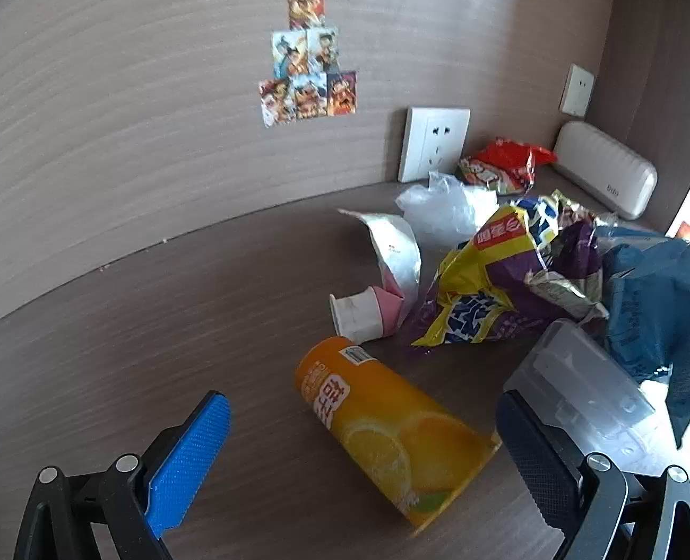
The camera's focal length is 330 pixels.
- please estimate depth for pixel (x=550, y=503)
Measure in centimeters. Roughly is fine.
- 6 centimeters
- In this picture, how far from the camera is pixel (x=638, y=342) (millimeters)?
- 103 millimeters
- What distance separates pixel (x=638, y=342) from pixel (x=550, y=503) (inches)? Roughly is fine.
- 4 inches
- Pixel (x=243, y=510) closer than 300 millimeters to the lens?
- yes
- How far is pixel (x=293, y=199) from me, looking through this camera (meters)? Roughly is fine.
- 0.30 meters
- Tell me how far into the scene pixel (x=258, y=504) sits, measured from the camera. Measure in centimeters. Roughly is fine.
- 12 centimeters
